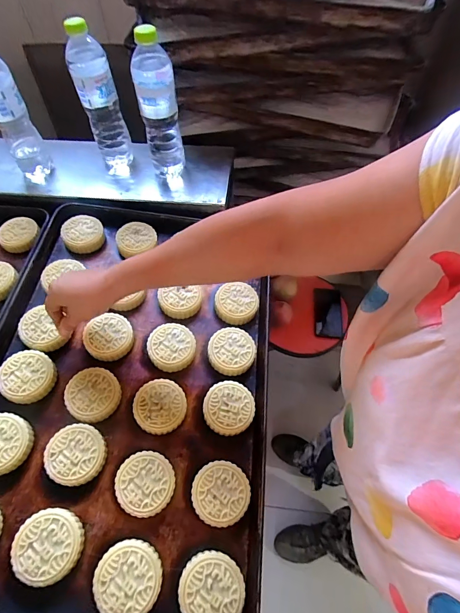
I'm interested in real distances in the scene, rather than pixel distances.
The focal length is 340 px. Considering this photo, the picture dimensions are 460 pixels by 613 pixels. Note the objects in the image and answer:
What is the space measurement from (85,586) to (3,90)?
70.9 centimetres

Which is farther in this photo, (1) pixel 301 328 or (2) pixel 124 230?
(1) pixel 301 328

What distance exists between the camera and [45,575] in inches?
13.93

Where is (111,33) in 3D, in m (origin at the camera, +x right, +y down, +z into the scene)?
(-0.378, -0.864, 1.077)

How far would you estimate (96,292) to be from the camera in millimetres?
406

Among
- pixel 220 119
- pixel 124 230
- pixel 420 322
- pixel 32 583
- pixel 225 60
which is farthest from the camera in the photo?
pixel 220 119

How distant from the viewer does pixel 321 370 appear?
1.399m

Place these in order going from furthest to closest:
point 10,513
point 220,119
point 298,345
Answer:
point 298,345, point 220,119, point 10,513

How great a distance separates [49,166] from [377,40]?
71.0 cm

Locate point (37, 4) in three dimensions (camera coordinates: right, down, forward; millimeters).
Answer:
(-570, -891, 995)

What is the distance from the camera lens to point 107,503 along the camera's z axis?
1.371ft

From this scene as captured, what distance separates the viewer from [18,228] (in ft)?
2.024

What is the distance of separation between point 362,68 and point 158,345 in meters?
0.678

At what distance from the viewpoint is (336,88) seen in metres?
0.772

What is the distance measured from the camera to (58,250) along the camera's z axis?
1.975 feet

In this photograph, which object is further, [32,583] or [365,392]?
[32,583]

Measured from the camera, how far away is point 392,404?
263mm

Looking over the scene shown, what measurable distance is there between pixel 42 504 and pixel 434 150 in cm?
52.5

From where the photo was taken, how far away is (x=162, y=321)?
0.552 meters

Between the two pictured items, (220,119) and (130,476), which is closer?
(130,476)

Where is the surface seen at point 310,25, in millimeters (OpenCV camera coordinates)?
(146, -518, 641)

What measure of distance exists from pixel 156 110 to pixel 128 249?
22.7 centimetres

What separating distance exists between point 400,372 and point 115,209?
21.68 inches
